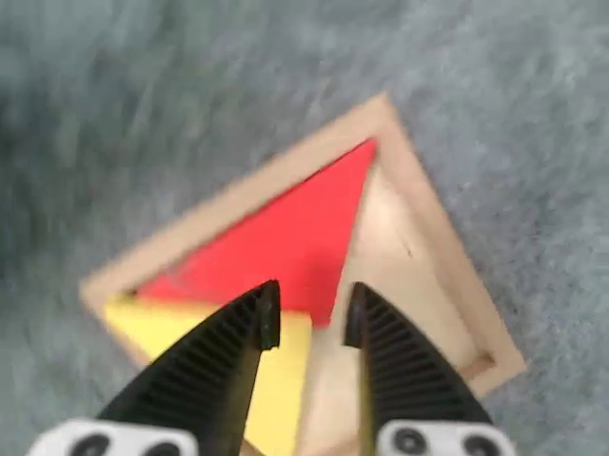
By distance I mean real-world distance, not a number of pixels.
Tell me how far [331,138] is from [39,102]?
0.095 m

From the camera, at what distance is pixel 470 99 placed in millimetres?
155

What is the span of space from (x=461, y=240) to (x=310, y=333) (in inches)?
2.69

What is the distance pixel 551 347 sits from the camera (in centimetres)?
18.2

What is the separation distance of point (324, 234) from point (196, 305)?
0.170 feet

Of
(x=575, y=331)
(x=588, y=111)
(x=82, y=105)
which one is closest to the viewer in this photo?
(x=82, y=105)

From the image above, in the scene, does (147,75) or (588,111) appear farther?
(588,111)

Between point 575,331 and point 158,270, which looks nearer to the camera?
point 158,270

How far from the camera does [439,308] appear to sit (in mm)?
170

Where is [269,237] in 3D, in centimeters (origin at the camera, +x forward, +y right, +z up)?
(15.0, -1.5, -0.3)

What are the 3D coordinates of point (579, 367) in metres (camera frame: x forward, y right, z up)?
(0.186, 0.115, -0.060)

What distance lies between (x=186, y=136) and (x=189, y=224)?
30mm

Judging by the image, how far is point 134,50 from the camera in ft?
0.453

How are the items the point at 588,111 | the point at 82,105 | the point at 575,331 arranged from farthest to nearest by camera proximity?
the point at 575,331
the point at 588,111
the point at 82,105

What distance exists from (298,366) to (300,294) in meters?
0.029

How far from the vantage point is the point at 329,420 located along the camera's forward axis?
6.71 inches

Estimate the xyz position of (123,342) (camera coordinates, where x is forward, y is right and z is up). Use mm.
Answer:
(158, -70, -42)

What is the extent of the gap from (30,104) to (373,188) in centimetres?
11.7

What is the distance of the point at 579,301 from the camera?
179mm

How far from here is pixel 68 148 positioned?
14.2 centimetres

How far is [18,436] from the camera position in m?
0.162

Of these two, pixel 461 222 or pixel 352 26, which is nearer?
pixel 352 26

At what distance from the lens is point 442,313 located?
171mm
